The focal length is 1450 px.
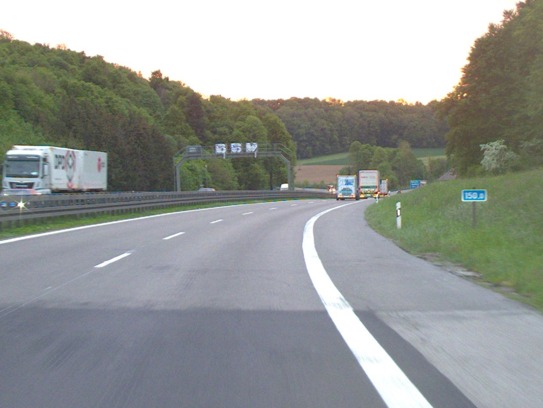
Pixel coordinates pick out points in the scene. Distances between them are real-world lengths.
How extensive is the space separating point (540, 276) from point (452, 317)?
151 inches

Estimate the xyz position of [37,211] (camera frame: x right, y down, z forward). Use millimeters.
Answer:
(-7238, 238, 44589)

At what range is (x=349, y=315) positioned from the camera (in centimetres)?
1730

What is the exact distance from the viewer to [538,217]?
32.7m

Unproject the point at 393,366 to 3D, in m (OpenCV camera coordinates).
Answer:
(1.05, 1.39, 12.50)

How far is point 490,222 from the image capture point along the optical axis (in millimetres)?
36623

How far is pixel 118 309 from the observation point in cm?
1813

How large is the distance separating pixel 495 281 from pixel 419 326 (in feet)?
24.6

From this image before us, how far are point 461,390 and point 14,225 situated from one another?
33.2 meters

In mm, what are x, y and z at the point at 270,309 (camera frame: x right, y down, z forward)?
(-21, 1317, 18177)

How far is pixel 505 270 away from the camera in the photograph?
23.5 metres

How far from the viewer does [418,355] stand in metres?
13.3

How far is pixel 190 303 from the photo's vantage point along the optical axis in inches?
746

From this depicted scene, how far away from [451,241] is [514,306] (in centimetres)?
1664

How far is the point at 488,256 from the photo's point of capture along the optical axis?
2676 cm

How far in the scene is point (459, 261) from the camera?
2929cm
